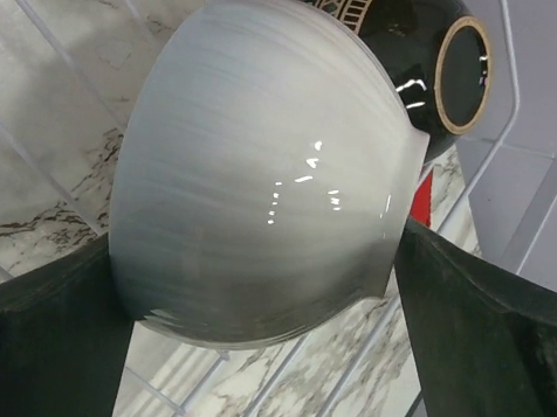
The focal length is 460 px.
1. Which way sideways should the dark bowl located at (x=415, y=37) move so that it sits halfway across the photo horizontally?
left
2. Does the white bowl located at (x=263, y=166) span more than 2.9 centimeters in width? Reply YES or NO.
YES
3. Up or down in the image: which way must the white bowl located at (x=263, y=166) move to reach the dark bowl located at (x=415, y=37)?
up
